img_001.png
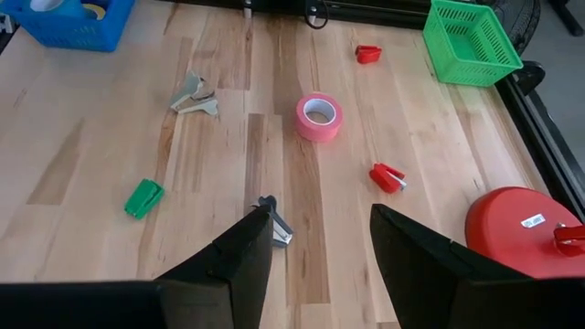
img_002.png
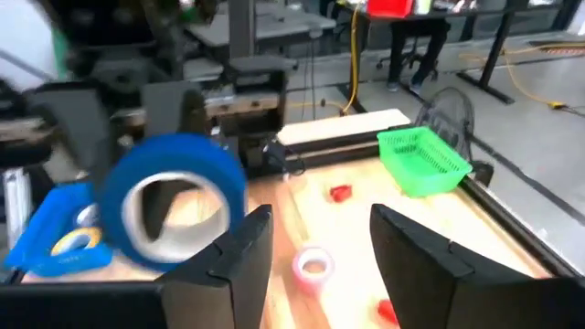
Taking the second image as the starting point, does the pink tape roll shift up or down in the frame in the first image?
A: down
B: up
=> B
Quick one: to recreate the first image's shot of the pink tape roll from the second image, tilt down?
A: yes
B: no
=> A
